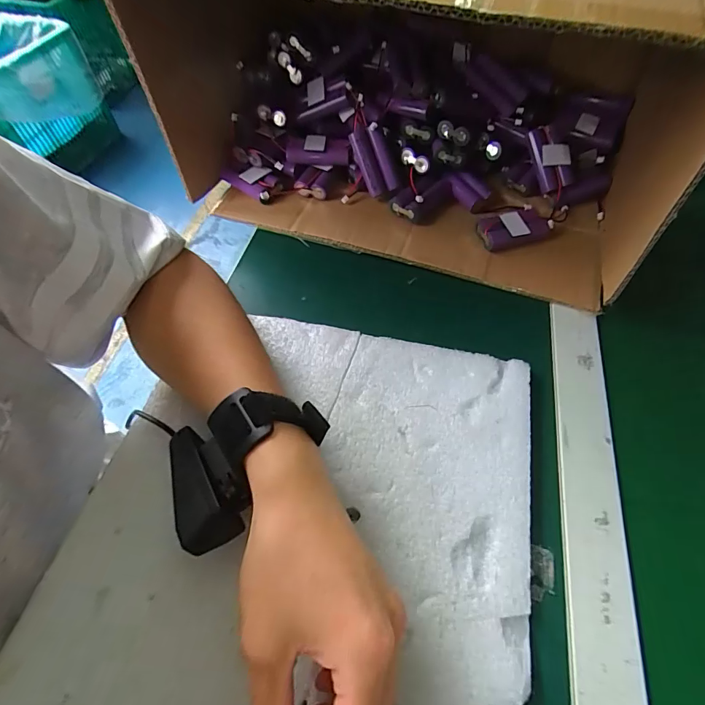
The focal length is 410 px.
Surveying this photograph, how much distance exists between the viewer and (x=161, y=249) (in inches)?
11.69

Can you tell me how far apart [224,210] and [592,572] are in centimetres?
44.8

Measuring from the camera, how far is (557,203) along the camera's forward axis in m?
0.41

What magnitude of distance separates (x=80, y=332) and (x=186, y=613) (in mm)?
179

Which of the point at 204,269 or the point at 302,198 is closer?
the point at 204,269

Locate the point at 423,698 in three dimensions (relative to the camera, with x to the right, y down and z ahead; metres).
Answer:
(0.039, 0.180, 0.230)

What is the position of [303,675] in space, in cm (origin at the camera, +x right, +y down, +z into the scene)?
(-2.3, 16.9, 23.7)

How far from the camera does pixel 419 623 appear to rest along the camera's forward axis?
0.25 metres

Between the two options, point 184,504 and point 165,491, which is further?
point 165,491

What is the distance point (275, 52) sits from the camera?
44.0 centimetres

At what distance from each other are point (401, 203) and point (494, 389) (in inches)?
8.40

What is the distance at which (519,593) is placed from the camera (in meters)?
0.25

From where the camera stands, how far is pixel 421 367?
32.6cm

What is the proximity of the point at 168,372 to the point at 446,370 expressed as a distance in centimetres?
20.3

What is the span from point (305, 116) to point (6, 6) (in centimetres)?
185.8

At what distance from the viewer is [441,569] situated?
0.846 feet

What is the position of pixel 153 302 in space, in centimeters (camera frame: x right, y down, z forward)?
(-13.6, -3.7, 30.3)

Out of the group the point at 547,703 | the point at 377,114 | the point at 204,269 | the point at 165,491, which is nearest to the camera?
the point at 547,703

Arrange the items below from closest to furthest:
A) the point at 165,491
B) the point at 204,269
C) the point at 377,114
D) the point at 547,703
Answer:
the point at 547,703 → the point at 165,491 → the point at 204,269 → the point at 377,114

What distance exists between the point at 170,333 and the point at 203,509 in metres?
0.12

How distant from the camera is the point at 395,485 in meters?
0.28

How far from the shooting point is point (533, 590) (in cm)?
25.6

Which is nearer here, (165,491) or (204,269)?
(165,491)
